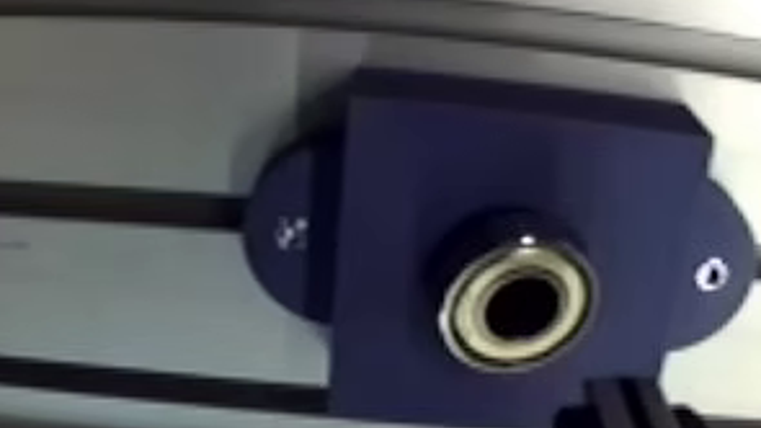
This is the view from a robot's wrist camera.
Should a rope on the metal bearing be pulled leftwards to centre it in the frame? yes
Was the camera aimed too far right to have the metal bearing centred? no
